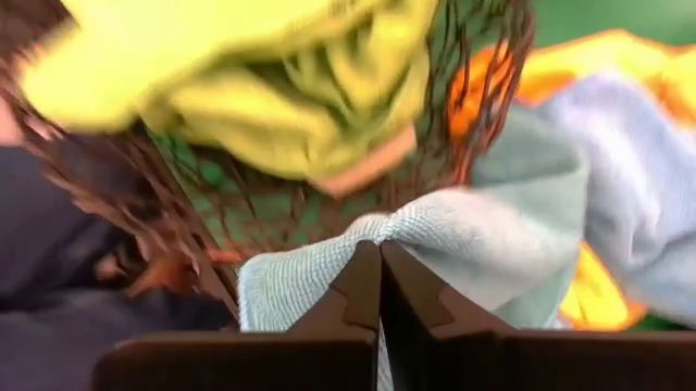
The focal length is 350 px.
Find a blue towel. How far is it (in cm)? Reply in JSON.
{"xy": [610, 114], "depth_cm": 24.6}
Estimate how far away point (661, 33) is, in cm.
31.2
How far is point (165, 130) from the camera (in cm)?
20.9
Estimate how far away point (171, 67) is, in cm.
17.6
